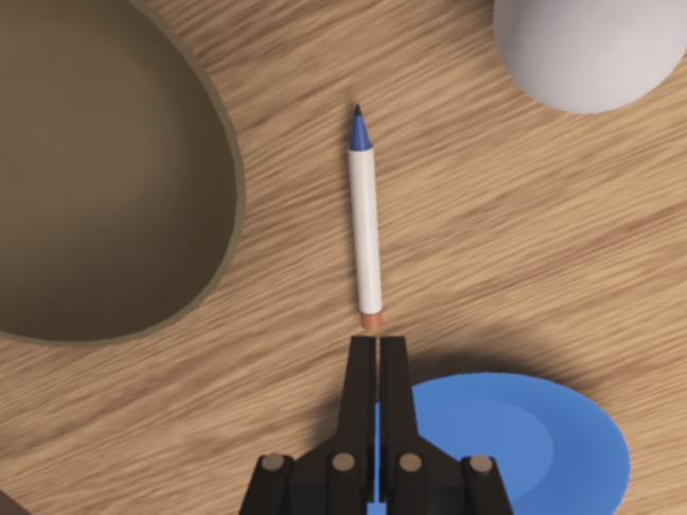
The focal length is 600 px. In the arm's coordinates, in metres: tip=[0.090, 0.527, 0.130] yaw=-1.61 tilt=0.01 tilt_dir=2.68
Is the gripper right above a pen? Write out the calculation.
Pen: pixel (365, 224)
Where the gripper would land: (379, 229)
Error right in the image ≈ -0.005 m
Error up in the image ≈ 0.007 m
Image right, in the arm's axes = (cos(yaw), sin(yaw)) = (cos(-1.61), sin(-1.61)) = (-0.039, -0.999)
Image up, in the arm's axes = (-sin(yaw), cos(yaw)) = (0.999, -0.039)
Move = error right * image right + error up * image up = -0.005 * (-0.039, -0.999) + 0.007 * (0.999, -0.039) = (0.007, 0.005) m
New position = tip + move = (0.090, 0.527) + (0.007, 0.005) = (0.097, 0.532) m
Distance to move = sqrt(0.007^2 + 0.005^2) = 0.009 m
Lined up (within 0.02 m)? 0.009 < 0.02, so yes
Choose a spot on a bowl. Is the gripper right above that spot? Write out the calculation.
Bowl: pixel (105, 160)
Where the gripper would land: (379, 229)
Error right in the image ≈ -0.103 m
Error up in the image ≈ 0.030 m
Image right, in the arm's axes = (cos(yaw), sin(yaw)) = (cos(-1.61), sin(-1.61)) = (-0.039, -0.999)
Image up, in the arm's axes = (-sin(yaw), cos(yaw)) = (0.999, -0.039)
Move = error right * image right + error up * image up = -0.103 * (-0.039, -0.999) + 0.030 * (0.999, -0.039) = (0.034, 0.102) m
New position = tip + move = (0.090, 0.527) + (0.034, 0.102) = (0.124, 0.629) m
Distance to move = sqrt(0.034^2 + 0.102^2) = 0.108 m
Lined up (within 0.02 m)? 0.108 >= 0.02, so no
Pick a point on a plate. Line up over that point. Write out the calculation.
Plate: pixel (526, 440)
Where the gripper would land: (379, 229)
Error right in the image ≈ 0.075 m
Error up in the image ≈ -0.118 m
Image right, in the arm's axes = (cos(yaw), sin(yaw)) = (cos(-1.61), sin(-1.61)) = (-0.039, -0.999)
Image up, in the arm's axes = (-sin(yaw), cos(yaw)) = (0.999, -0.039)
Move = error right * image right + error up * image up = 0.075 * (-0.039, -0.999) + (-0.118) * (0.999, -0.039) = (-0.121, -0.070) m
New position = tip + move = (0.090, 0.527) + (-0.121, -0.070) = (-0.031, 0.457) m
Distance to move = sqrt((-0.121)^2 + (-0.070)^2) = 0.140 m
Lined up to begin with (within 0.02 m)? 0.140 >= 0.02, so no
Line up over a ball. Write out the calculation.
Ball: pixel (595, 20)
Where the gripper would land: (379, 229)
Error right in the image ≈ 0.054 m
Error up in the image ≈ 0.092 m
Image right, in the arm's axes = (cos(yaw), sin(yaw)) = (cos(-1.61), sin(-1.61)) = (-0.039, -0.999)
Image up, in the arm's axes = (-sin(yaw), cos(yaw)) = (0.999, -0.039)
Move = error right * image right + error up * image up = 0.054 * (-0.039, -0.999) + 0.092 * (0.999, -0.039) = (0.090, -0.058) m
New position = tip + move = (0.090, 0.527) + (0.090, -0.058) = (0.180, 0.469) m
Distance to move = sqrt(0.090^2 + (-0.058)^2) = 0.107 m
Lined up to begin with (within 0.02 m)? 0.107 >= 0.02, so no
